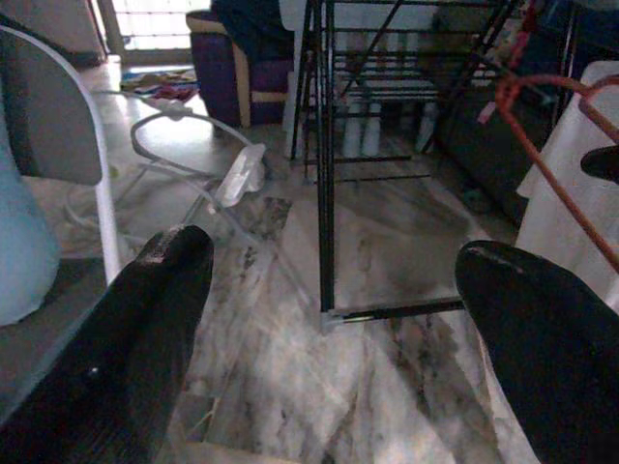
Query: Report the depth value at the surface at (505, 444).
Result: Roughly 79.9 cm.
Query: So how far is the surface at (505, 444) from the surface at (440, 297)?
Result: Roughly 37.4 cm.
Query: the surface at (322, 229) or the surface at (440, 297) nearer to camera
Result: The surface at (322, 229).
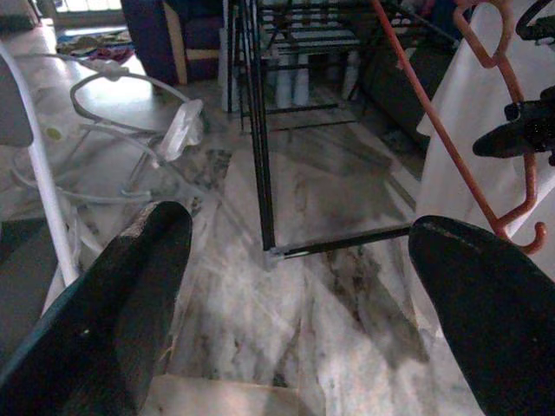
Query: Report the depth value at the surface at (542, 142).
Result: Roughly 27.6 cm.
Query: So how far is the surface at (497, 256) from the surface at (234, 386)?
Result: Roughly 79.1 cm.
Query: the surface at (329, 265) or the surface at (146, 179) nearer to camera
Result: The surface at (329, 265).
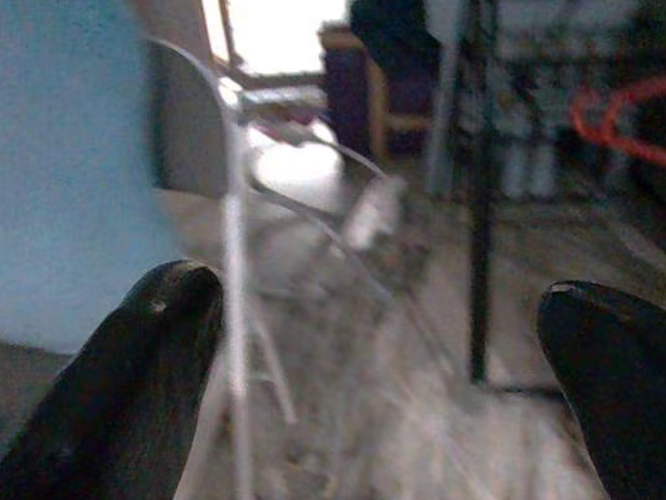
Query: Report the depth value at the surface at (642, 318).
Result: Roughly 7.6 cm.
Query: So how far is the surface at (168, 338) from the surface at (642, 318)?
Result: Roughly 7.1 cm.
Query: the surface at (413, 386) or the surface at (224, 113) nearer to camera
Result: The surface at (224, 113).
